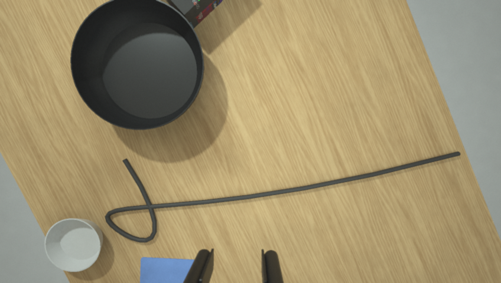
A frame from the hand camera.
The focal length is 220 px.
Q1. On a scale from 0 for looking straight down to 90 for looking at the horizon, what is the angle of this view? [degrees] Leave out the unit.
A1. 3

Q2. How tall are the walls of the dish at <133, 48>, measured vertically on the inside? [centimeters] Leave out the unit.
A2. 3.0

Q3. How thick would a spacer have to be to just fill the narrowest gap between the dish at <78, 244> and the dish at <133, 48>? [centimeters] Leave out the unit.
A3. 13.0

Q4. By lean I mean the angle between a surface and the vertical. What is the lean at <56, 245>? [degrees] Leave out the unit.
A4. 25

